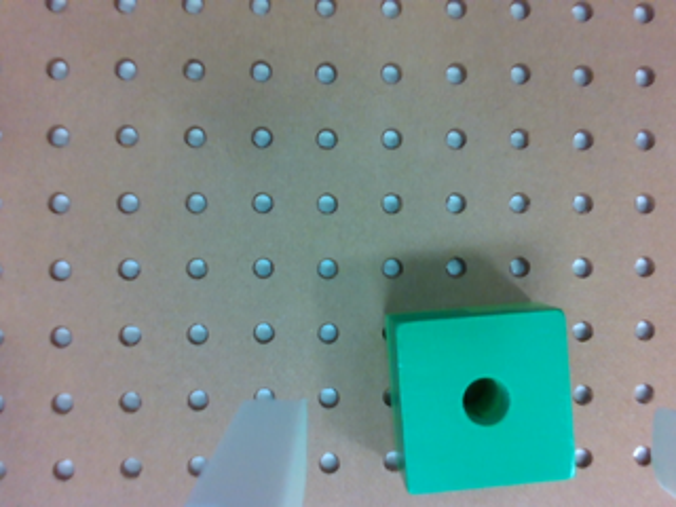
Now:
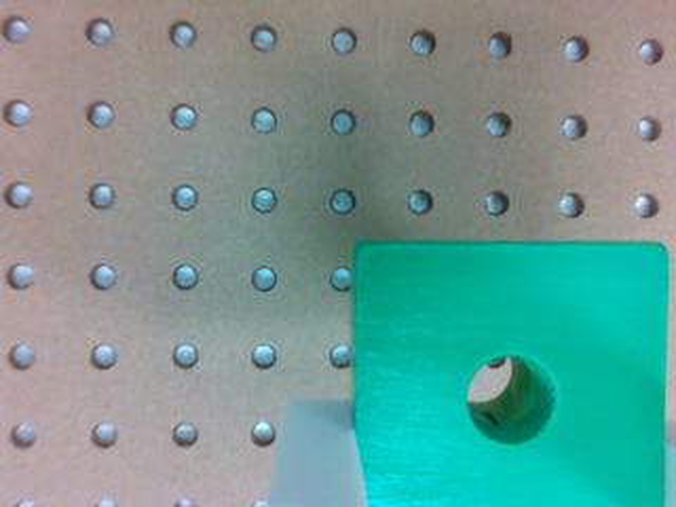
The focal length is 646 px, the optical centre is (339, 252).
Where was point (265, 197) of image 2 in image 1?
[328, 266]
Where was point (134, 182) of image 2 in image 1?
[222, 257]
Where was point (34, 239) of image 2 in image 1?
[142, 305]
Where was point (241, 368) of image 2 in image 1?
[311, 407]
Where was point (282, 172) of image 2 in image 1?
[342, 245]
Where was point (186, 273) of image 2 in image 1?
[265, 329]
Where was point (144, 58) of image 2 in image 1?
[230, 156]
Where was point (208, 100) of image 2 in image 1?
[281, 188]
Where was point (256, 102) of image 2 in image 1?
[321, 189]
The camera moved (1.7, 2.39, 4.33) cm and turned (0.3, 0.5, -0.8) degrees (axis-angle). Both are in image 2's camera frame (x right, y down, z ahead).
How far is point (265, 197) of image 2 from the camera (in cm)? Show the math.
In image 1: (328, 266)
Lens distortion: small
Corrected for the turn = (328, 266) rotated by (-0.3, -0.5, 0.8) degrees = (322, 269)
Disparity in y = 269 − 197 = 72 px
Pixels from centre = 269 − 252 = 17 px
Depth = (focal length × move down − pixels from centre × move ahead) / disparity = (646 × 2.39 − 17 × 4.33) / 72 = (1543.94 − 73.61) / 72 = 1470.33 / 72 = 20.4 cm
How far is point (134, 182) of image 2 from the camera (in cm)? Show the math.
In image 1: (222, 257)
Lens distortion: small
Corrected for the turn = (222, 257) rotated by (-0.3, -0.5, 0.8) degrees = (216, 259)
Disparity in x = 216 − 134 = 82 px
Pixels from centre = 216 − 339 = -123 px
Depth = (focal length × move right − pixels from centre × move ahead) / disparity = (646 × 1.7 − (-123) × 4.33) / 82 = (1098.2 − (-532.59)) / 82 = 1630.79 / 82 = 19.9 cm
